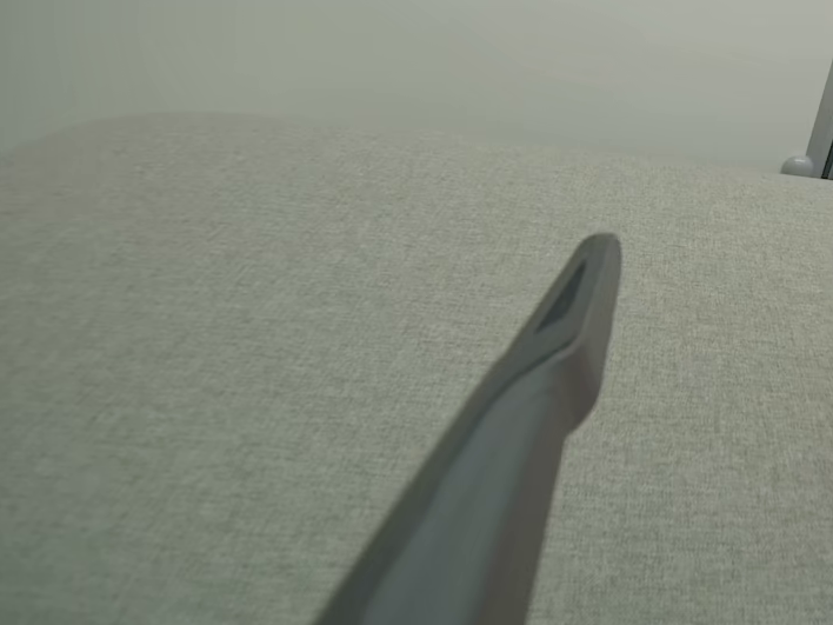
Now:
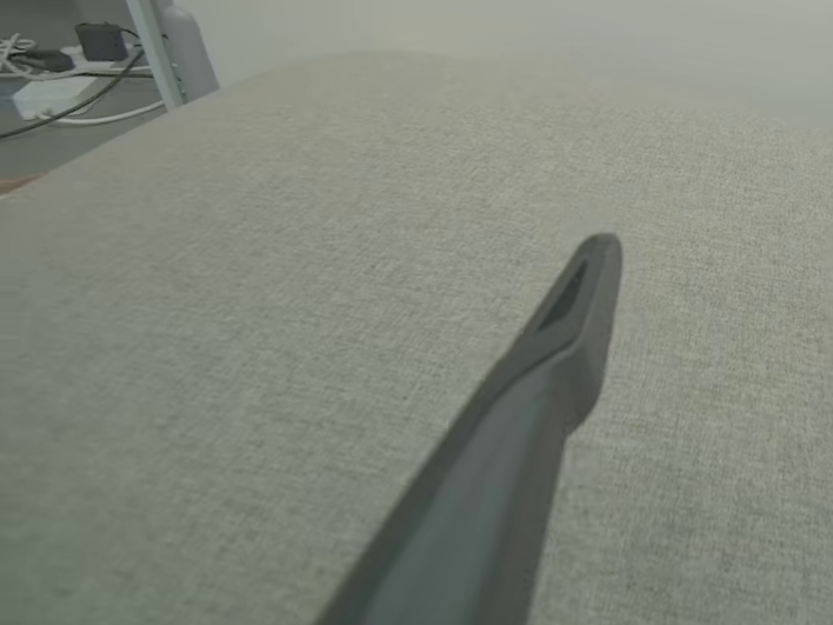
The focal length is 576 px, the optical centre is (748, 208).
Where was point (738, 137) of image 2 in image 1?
[566, 201]
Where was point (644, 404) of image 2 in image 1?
hidden
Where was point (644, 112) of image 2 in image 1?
[461, 178]
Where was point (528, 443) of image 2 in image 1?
on the gripper
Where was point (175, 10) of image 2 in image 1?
out of view
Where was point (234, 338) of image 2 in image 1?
out of view
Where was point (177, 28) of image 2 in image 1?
out of view
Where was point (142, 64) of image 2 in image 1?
out of view
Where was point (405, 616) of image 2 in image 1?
on the gripper
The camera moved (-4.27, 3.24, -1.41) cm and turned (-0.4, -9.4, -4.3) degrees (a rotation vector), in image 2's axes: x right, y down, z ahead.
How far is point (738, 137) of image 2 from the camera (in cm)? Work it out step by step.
In image 1: (566, 201)
Lens distortion: small
Corrected for the turn = (566, 201) rotated by (0.4, 9.4, 4.3) degrees = (667, 188)
Shift in x = 667 − 738 = -71 px
Pixels from centre = 667 − 748 = -81 px
Depth = (focal length × move right − pixels from centre × move ahead) ÷ shift = (576 × (-4.27) − (-81) × (-1.41)) ÷ (-71) = (-2459.52 − 114.21) ÷ (-71) = -2573.73 ÷ (-71) = 36.2 cm
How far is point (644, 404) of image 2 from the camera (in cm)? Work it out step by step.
In image 1: hidden, so can't triangulate
Estimated depth ≈ 18.7 cm
